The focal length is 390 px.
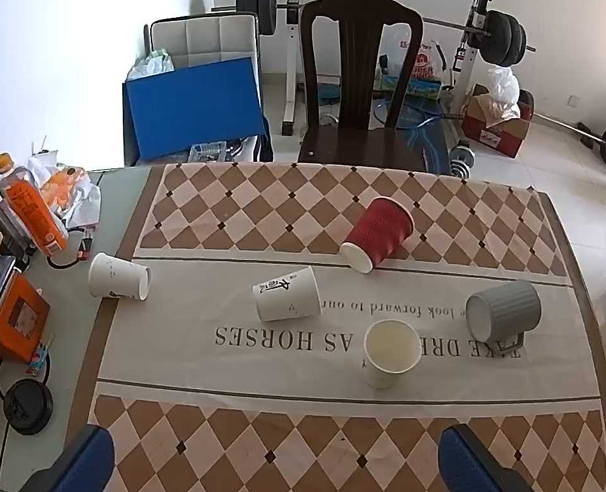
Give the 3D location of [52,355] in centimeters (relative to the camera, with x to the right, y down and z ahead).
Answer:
(-41.4, 16.7, 52.8)

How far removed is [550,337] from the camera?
0.581 meters

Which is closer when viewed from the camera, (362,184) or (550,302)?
(550,302)

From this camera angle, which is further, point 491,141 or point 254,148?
point 491,141

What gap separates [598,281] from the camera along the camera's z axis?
158.6 cm

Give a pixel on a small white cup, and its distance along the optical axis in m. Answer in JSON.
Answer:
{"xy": [118, 277], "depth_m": 0.561}

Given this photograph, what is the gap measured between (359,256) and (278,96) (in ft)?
6.752

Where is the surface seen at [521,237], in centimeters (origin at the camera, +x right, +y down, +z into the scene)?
(45.2, -3.4, 72.2)

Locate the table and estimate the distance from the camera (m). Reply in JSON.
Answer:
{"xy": [585, 327], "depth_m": 0.595}

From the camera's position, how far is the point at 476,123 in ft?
6.996

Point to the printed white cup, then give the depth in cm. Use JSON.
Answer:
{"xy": [287, 295], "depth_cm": 54.6}

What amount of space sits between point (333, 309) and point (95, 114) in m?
0.907

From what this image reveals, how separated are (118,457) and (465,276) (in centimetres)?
63.3

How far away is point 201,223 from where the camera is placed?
70.8 cm

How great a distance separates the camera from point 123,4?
1.026 metres

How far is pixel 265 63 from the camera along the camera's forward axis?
239.8cm

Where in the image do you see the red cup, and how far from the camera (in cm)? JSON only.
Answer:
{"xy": [378, 242], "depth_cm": 61.2}

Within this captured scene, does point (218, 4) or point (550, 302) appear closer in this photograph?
point (550, 302)

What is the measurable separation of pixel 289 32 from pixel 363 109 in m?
0.926

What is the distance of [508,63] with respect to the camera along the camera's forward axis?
1800mm

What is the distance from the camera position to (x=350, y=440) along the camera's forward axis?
47.3 centimetres
